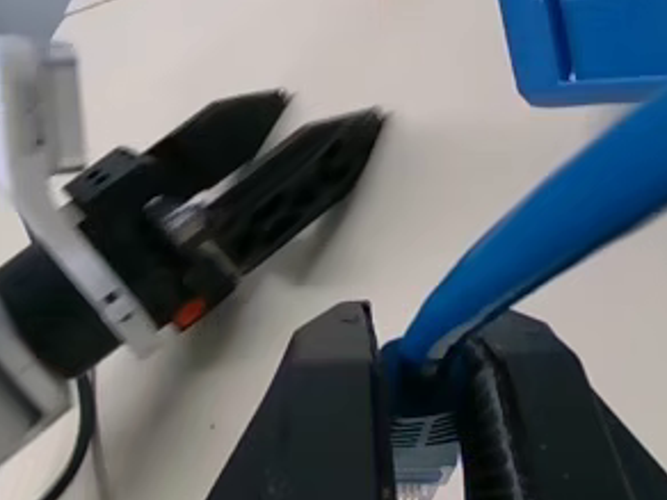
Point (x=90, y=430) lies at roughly 351 mm from the camera.
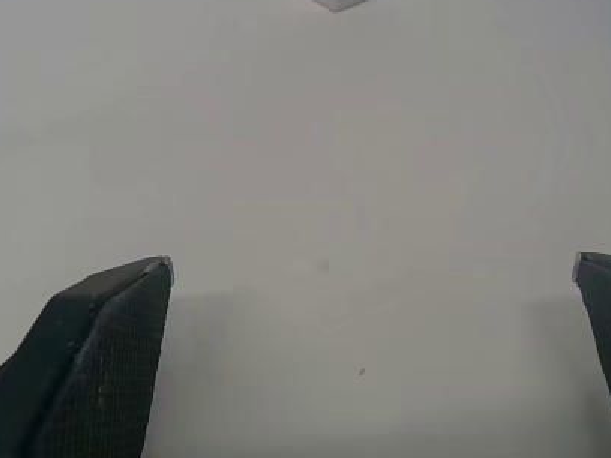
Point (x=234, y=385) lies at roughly 103 mm from the camera.
